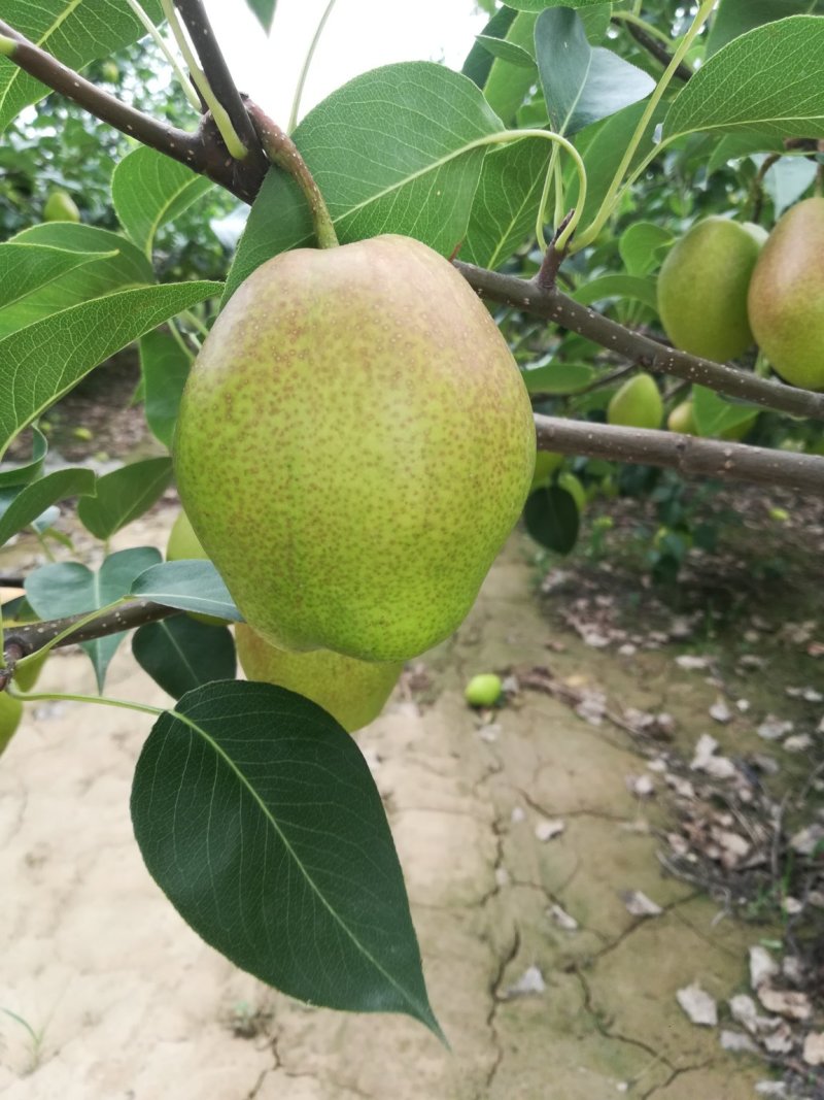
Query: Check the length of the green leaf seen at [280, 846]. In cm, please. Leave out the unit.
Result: 11.4
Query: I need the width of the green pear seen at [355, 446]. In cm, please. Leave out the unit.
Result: 9.0
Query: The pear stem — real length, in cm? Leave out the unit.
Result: 3.7
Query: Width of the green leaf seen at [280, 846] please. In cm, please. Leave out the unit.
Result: 6.4
